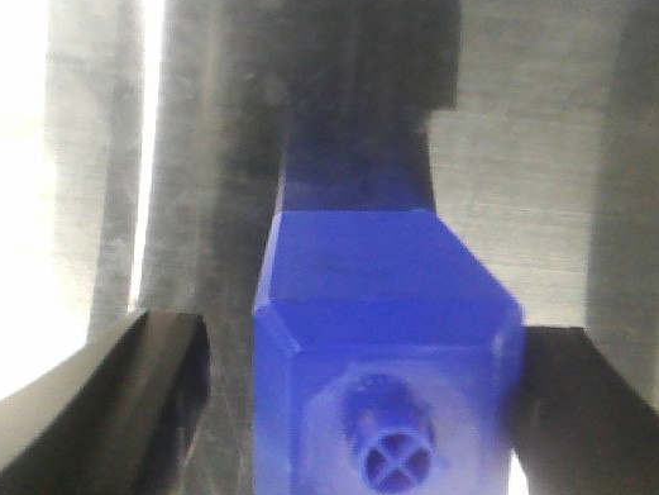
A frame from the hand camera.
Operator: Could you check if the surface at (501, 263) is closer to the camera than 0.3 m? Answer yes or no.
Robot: Yes.
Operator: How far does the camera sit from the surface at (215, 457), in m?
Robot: 0.195
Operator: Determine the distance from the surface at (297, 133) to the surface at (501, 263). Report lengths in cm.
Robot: 6.8
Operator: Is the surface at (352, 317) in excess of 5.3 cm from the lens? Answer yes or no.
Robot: Yes.
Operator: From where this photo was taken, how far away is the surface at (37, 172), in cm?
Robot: 15.9
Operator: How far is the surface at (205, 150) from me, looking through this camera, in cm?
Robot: 16.1
